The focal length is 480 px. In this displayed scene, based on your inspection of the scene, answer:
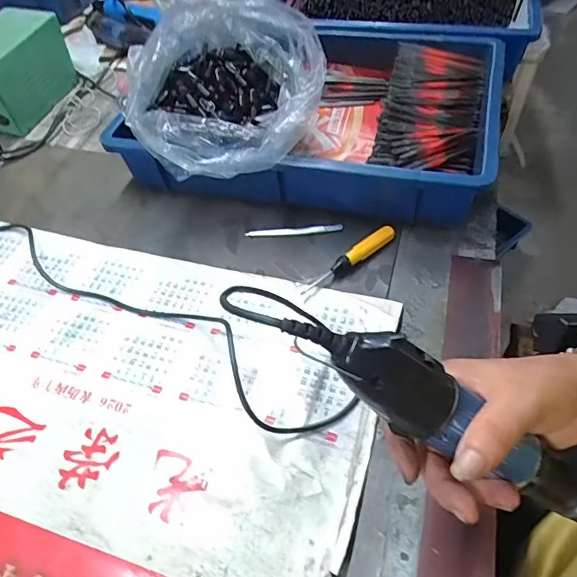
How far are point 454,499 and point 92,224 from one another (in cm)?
50.3

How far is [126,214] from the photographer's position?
59.3cm

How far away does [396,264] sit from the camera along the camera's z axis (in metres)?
0.495

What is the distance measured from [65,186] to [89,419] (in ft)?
1.155

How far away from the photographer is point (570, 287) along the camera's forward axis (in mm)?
1312

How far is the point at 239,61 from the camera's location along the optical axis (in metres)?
0.612

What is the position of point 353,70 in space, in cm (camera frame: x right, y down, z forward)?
(9.3, -31.2, 68.5)

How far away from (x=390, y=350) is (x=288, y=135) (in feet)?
1.045

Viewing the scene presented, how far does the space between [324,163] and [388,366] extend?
29.2 cm

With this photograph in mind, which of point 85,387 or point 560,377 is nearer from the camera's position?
point 560,377

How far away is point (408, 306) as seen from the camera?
46.1 cm

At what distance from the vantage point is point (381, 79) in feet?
2.233

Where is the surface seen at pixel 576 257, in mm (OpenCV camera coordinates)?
(801, -85, 1333)

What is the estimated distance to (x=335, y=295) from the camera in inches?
18.68

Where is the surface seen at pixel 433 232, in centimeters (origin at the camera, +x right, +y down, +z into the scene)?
(15.7, -6.0, 51.9)

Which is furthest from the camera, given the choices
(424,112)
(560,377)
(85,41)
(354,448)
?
(85,41)

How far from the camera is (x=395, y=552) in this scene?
1.110ft

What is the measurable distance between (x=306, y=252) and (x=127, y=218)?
0.230m

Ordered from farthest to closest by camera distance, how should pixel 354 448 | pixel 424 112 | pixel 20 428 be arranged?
pixel 424 112
pixel 20 428
pixel 354 448

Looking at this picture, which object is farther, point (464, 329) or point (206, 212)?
point (206, 212)

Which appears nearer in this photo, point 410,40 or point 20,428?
point 20,428

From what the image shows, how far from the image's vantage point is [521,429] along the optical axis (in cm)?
24.8

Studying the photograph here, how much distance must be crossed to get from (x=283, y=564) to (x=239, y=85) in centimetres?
51.0
